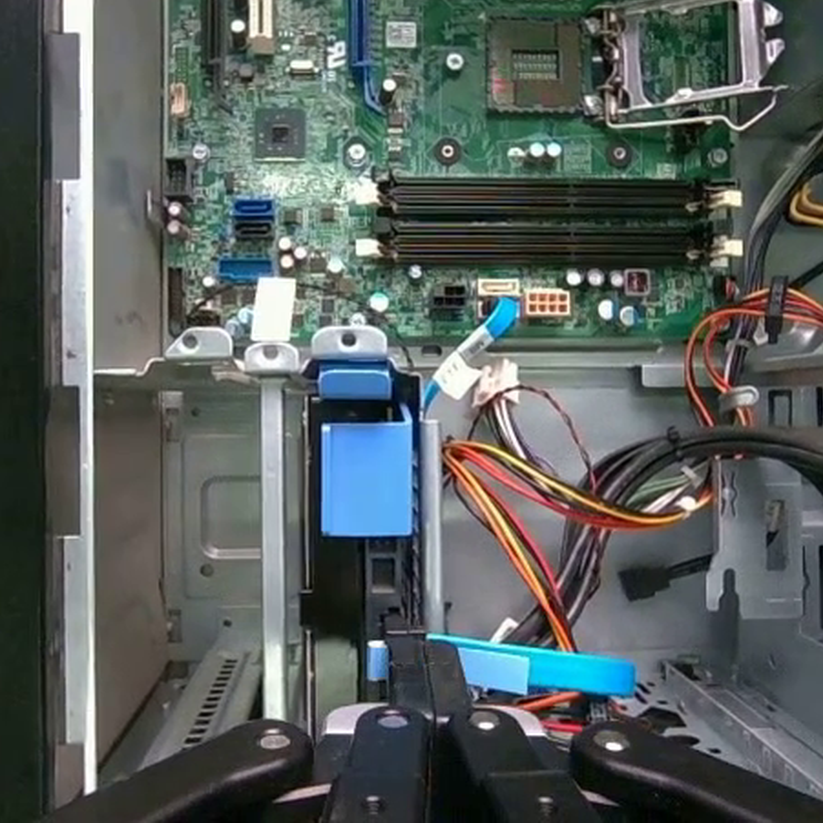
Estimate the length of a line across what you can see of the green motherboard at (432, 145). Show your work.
True size ~ 24.5 cm
Opposite edges: (166, 145), (729, 145)
Apparent size = 729 - 166 = 563 px
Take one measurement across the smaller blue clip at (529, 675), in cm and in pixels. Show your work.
True size ~ 1.0 cm
Opposite edges: (527, 693), (533, 648)
Apparent size = sqrt((533 - 527)**2 + (693 - 648)**2) = 45 px
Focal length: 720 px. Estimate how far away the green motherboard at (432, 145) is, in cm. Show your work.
Depth = focal length * true size / apparent size = 720 * 24.5 / 563 = 31.3 cm
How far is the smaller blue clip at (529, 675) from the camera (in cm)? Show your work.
Depth = focal length * true size / apparent size = 720 * 1.0 / 45 = 16.0 cm
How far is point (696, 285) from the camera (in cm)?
31.5
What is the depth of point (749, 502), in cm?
27.2
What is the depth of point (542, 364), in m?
0.321
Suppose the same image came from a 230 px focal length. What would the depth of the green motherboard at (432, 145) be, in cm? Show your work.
Depth = focal length * true size / apparent size = 230 * 24.5 / 563 = 10.0 cm
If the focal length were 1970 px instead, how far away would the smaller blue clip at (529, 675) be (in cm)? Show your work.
Depth = focal length * true size / apparent size = 1970 * 1.0 / 45 = 43.8 cm
